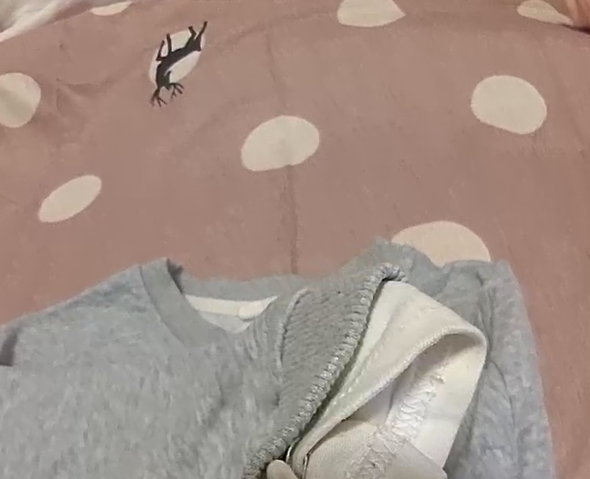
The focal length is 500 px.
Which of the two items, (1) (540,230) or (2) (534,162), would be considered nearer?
(1) (540,230)

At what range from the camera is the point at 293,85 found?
1.473 feet

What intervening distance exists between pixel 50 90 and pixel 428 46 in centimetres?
39.7

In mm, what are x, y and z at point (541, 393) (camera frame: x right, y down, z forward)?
(110, 62, 194)

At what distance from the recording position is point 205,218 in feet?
1.225

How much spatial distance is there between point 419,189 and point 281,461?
0.929 feet

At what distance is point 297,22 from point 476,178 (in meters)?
0.255

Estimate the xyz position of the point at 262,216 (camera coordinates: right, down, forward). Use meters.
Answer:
(-0.023, -0.017, 0.361)

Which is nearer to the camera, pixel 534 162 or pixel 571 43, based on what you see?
pixel 534 162

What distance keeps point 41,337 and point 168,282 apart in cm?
9.9

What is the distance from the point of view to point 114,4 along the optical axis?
54.5cm

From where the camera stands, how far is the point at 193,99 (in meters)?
0.475

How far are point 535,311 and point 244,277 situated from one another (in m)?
0.178

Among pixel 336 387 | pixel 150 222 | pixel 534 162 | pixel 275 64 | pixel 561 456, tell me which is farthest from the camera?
pixel 275 64

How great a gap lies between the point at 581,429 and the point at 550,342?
53mm

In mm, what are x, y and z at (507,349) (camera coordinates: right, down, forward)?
(91, 43, 197)

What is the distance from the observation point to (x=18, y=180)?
1.563 ft

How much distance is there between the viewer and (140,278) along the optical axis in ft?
0.998

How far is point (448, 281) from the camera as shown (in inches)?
10.64

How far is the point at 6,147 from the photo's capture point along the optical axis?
19.46 inches

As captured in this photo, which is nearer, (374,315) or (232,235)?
(374,315)

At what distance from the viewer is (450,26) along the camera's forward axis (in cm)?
45.2

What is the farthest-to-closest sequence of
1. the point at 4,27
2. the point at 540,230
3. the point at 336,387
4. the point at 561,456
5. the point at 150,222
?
1. the point at 4,27
2. the point at 150,222
3. the point at 540,230
4. the point at 561,456
5. the point at 336,387
